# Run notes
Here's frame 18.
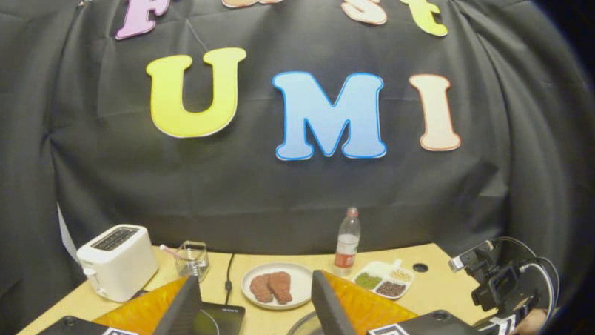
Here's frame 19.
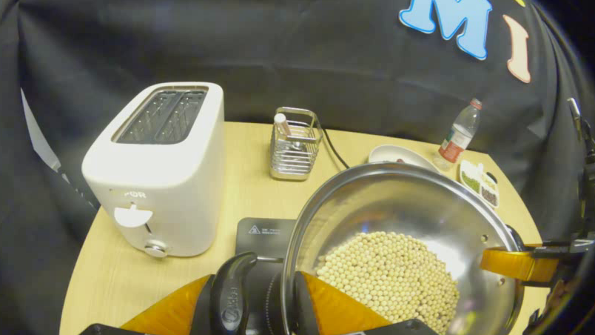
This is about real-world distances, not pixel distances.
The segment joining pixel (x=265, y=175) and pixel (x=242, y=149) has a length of 9.4 centimetres.
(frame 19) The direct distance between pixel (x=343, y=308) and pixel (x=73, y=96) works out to 67.6 centimetres.
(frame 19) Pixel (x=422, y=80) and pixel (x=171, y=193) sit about 67.2 centimetres from each other.
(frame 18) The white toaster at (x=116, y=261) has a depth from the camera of 41.4 centimetres.
